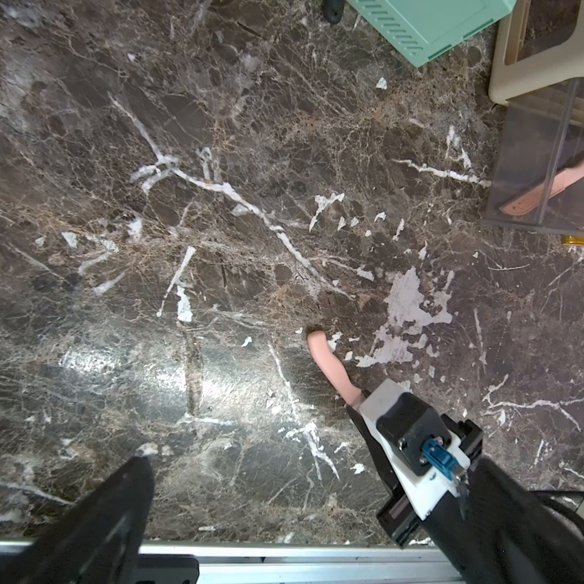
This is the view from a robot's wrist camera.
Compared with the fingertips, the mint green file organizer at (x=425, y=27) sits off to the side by 86 mm to the right.
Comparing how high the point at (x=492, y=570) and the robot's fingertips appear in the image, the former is lower.
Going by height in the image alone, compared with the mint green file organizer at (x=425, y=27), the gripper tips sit lower.
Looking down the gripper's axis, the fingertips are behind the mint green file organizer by 233 mm.
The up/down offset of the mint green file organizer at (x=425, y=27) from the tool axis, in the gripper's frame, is 142 mm up.
